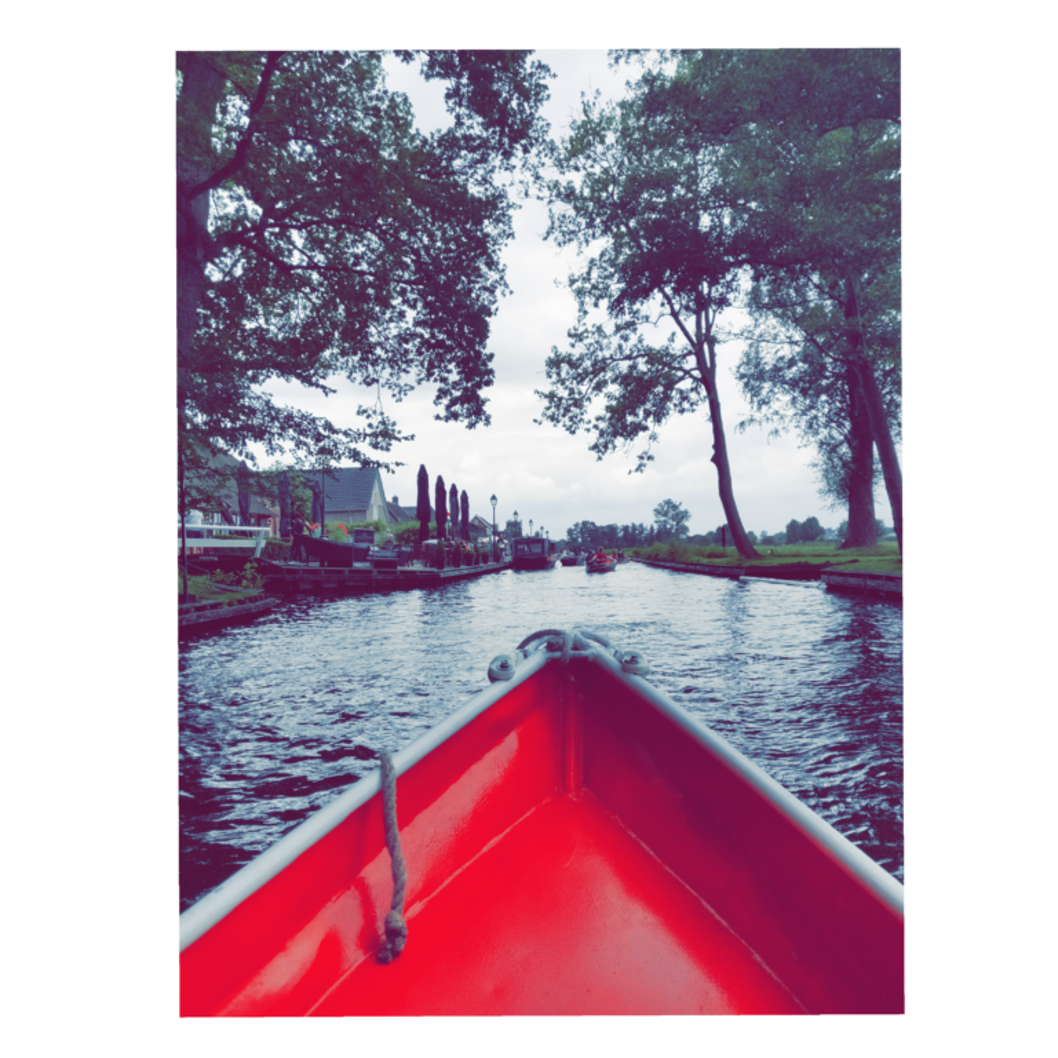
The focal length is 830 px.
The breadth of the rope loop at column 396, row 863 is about 0.03 m.
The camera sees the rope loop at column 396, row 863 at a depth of 1.58 m.
